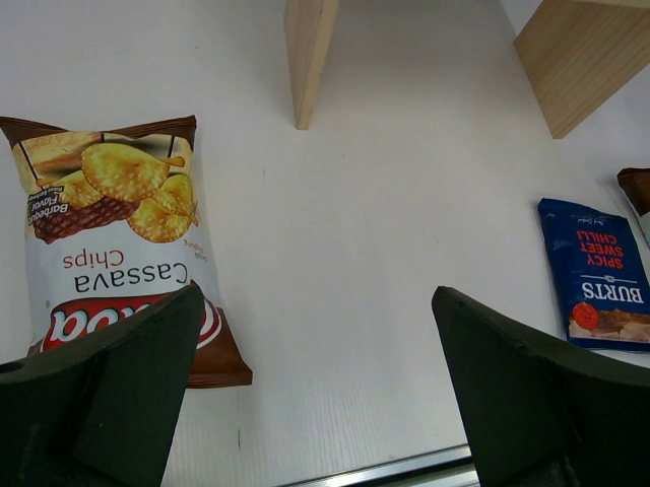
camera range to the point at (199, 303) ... 147 millimeters.
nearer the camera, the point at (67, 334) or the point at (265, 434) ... The point at (67, 334).
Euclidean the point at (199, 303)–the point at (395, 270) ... 322 millimeters.
